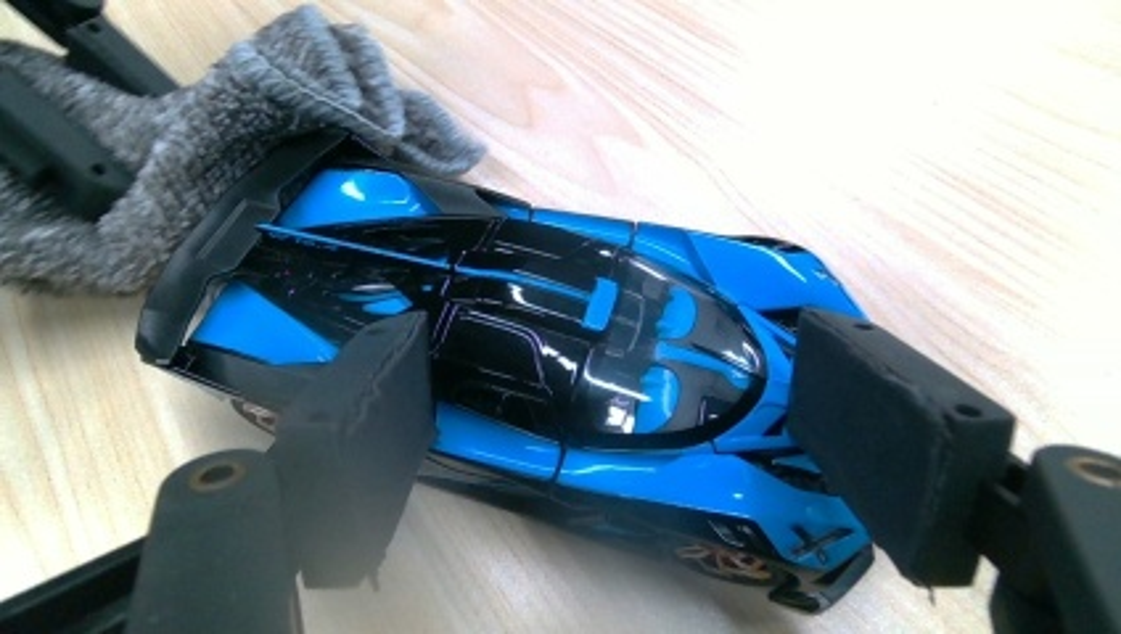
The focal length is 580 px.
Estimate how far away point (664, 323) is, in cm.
11.2
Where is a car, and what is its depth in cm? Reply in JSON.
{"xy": [612, 323], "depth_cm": 10.4}
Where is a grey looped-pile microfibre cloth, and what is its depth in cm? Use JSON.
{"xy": [302, 80], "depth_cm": 13.8}
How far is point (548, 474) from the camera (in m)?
0.10
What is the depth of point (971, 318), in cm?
13.8
